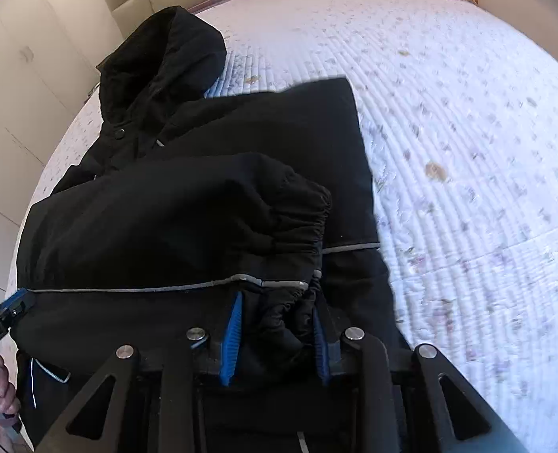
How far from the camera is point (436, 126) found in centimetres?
18.5

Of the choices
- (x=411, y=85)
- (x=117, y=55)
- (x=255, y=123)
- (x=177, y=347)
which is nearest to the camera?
(x=177, y=347)

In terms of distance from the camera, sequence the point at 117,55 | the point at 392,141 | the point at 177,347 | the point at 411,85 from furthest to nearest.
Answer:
the point at 117,55, the point at 411,85, the point at 392,141, the point at 177,347

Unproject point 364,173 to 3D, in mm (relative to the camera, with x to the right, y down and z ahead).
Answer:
(50, -31, 135)

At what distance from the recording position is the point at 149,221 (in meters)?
0.108

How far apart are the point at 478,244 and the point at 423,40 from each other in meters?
0.379

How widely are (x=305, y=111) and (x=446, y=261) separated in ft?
0.462

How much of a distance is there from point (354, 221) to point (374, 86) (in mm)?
201

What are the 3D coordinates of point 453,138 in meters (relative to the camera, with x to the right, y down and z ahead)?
(0.165, -0.083, 0.175)

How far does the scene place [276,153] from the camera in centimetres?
14.1

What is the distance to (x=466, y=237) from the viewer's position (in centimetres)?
13.7

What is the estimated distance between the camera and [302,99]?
159 mm

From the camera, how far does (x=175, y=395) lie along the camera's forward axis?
46 mm

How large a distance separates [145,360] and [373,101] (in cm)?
27.4

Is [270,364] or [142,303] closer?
[270,364]

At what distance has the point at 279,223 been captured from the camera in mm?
116

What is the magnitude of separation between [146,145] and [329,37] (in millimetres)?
348

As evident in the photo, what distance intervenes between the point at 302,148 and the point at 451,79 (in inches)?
10.31

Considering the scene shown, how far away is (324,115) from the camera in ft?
0.490

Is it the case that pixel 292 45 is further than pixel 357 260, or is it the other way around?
pixel 292 45

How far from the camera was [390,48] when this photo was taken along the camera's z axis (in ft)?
0.881

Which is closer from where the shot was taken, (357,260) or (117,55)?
(357,260)

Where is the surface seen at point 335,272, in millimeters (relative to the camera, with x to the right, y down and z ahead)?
(28, 23, 116)
